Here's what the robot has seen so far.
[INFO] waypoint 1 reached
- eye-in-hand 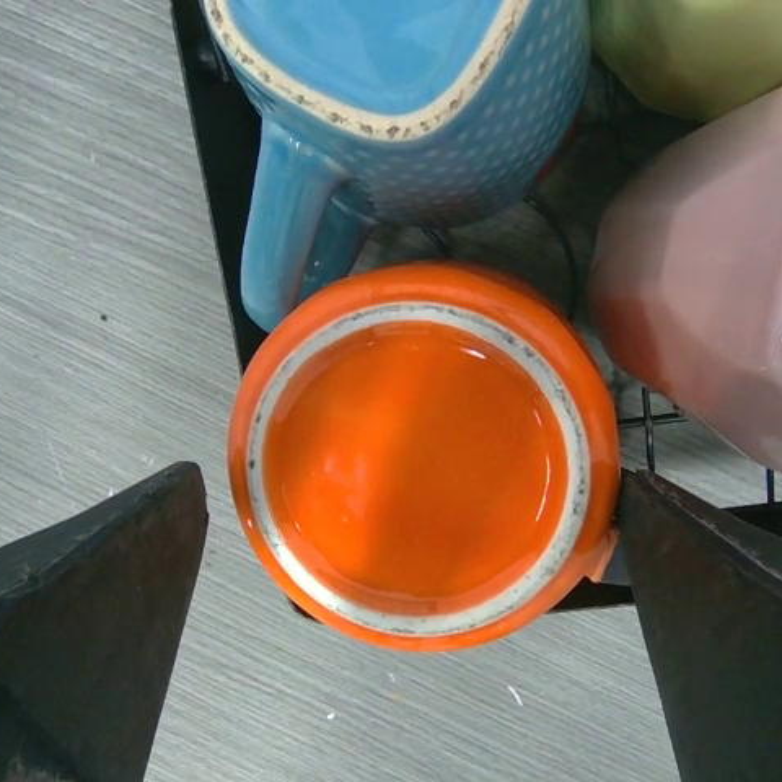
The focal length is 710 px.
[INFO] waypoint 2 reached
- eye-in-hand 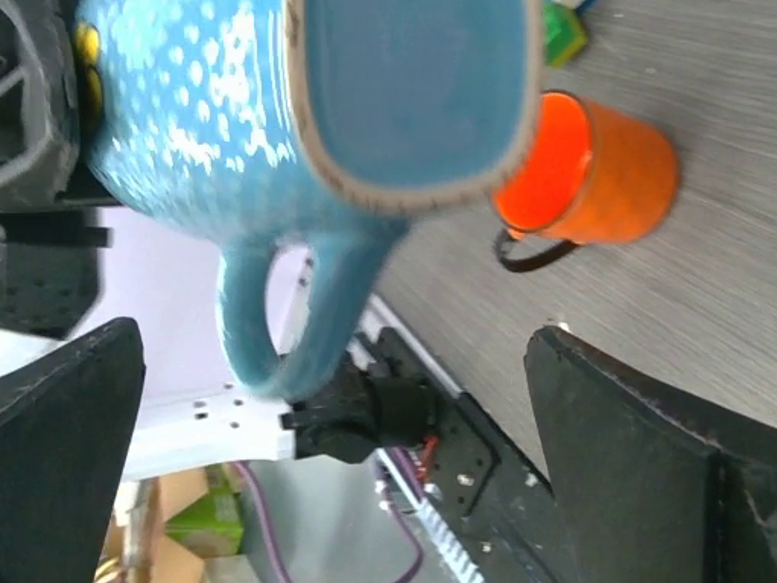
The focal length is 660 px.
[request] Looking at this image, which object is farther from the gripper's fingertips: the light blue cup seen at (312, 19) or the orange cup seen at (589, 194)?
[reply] the orange cup
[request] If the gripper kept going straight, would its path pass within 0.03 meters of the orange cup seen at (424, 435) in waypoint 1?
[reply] yes
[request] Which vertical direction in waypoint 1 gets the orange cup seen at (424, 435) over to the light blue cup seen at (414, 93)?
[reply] up
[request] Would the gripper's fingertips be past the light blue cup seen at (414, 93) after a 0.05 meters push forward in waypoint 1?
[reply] yes
